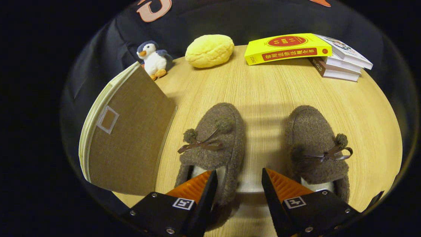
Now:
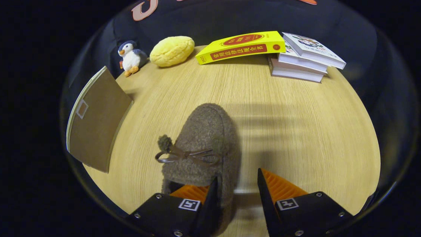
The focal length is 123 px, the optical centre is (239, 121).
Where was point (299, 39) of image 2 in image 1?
[332, 42]
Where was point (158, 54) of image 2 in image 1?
[198, 53]
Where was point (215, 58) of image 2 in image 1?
[267, 59]
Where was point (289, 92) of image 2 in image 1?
[342, 92]
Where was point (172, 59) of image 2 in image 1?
[215, 58]
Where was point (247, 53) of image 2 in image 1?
[299, 55]
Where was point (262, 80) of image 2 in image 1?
[317, 81]
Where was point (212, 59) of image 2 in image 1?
[263, 60]
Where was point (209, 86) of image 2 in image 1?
[274, 88]
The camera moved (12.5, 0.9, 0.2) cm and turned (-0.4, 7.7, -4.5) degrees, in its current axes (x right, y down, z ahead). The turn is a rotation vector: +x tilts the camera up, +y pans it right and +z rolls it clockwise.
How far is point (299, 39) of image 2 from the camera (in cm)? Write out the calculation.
Same point in image 1: (332, 42)
Lens distortion: too large to triangulate
Depth ≈ 28.3 cm
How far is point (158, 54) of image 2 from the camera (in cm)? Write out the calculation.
Same point in image 1: (198, 53)
Lens distortion: too large to triangulate
Depth ≈ 28.0 cm
